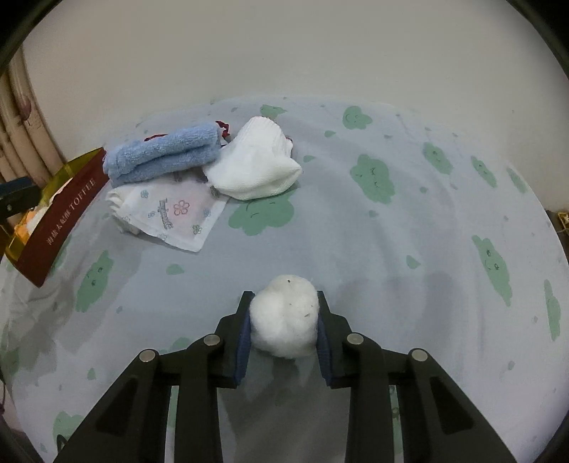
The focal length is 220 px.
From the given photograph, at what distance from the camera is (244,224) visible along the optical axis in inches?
6.57

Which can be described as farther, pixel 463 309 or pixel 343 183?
pixel 343 183

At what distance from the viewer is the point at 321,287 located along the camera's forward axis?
0.130 meters

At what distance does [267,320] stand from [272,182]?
0.114 metres

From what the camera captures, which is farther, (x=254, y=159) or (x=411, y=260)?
(x=254, y=159)

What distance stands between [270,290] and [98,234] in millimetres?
217

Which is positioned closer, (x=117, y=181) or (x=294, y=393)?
(x=294, y=393)

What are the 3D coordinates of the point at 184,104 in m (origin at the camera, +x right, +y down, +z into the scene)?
(-0.208, -0.289, 0.365)

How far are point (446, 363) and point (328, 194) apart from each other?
0.155 m

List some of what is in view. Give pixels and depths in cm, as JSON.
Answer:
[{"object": "table", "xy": [409, 249], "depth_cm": 13.9}, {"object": "white pompom", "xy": [283, 315], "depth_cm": 9.4}, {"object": "white sock", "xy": [256, 167], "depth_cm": 16.8}, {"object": "tissue packet", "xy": [171, 214], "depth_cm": 16.2}]

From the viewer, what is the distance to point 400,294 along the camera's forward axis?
120 millimetres

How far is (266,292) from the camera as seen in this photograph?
0.340 feet

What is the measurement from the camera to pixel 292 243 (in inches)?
5.99

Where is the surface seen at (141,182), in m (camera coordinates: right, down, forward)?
(-0.127, -0.053, 0.163)

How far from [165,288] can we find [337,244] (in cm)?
12.5

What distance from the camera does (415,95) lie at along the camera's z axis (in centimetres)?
26.4

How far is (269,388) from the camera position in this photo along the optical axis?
3.82 inches

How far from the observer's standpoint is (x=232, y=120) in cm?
29.4
